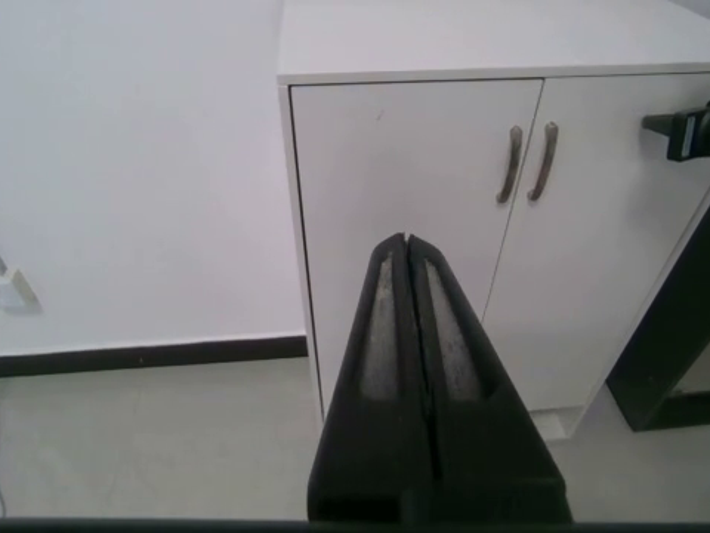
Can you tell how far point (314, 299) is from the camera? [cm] Approximately 57.1 centimetres
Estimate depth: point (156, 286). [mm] Approximately 899 millimetres
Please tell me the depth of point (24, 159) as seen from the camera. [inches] Approximately 27.9 inches
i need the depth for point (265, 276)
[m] Approximately 0.907 metres
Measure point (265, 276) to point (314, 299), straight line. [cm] Approximately 35.8 centimetres
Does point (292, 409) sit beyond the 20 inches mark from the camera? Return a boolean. True
